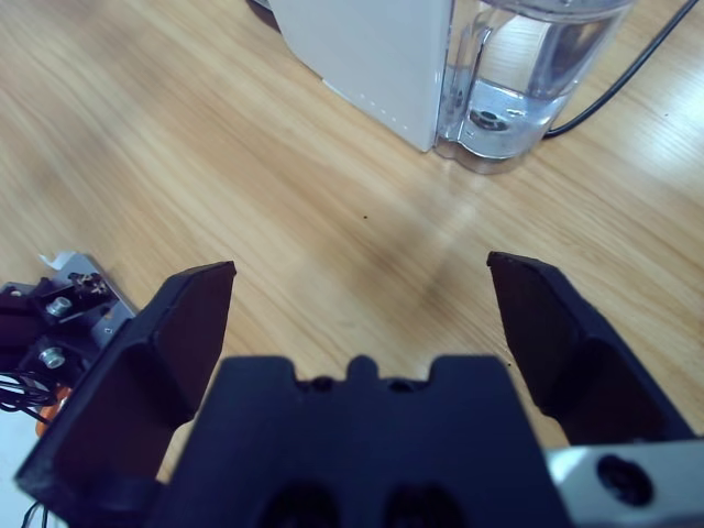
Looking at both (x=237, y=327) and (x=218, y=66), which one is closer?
(x=237, y=327)

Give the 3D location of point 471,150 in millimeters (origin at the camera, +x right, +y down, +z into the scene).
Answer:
(84, -98, 248)

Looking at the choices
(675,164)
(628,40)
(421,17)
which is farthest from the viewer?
(628,40)

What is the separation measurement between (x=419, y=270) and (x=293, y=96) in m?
0.207

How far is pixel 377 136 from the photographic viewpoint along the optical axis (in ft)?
0.954

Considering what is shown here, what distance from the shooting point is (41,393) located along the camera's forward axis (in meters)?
0.253

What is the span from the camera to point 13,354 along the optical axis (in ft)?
0.773

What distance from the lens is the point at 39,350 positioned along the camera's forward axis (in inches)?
9.77

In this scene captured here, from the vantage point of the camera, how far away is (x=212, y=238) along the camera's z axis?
295 millimetres

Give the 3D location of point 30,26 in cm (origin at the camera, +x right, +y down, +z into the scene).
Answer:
(-43.0, -32.9, 39.1)

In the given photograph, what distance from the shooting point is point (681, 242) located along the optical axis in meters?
0.240

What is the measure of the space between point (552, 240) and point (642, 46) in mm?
196

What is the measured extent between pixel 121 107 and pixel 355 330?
1.120 feet

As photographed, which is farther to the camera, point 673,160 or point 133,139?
point 133,139

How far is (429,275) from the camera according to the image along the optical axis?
0.262 m

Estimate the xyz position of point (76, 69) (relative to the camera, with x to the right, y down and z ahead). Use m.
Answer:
(-0.325, -0.239, 0.359)

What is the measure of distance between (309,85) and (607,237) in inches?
11.38

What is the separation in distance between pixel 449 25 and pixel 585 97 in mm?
179

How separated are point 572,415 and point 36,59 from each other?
2.017 feet

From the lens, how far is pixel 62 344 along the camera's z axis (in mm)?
255

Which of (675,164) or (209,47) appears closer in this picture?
(675,164)

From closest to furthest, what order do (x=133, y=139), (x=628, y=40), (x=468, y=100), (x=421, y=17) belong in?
(x=421, y=17), (x=468, y=100), (x=628, y=40), (x=133, y=139)

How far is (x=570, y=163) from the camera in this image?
26.2cm
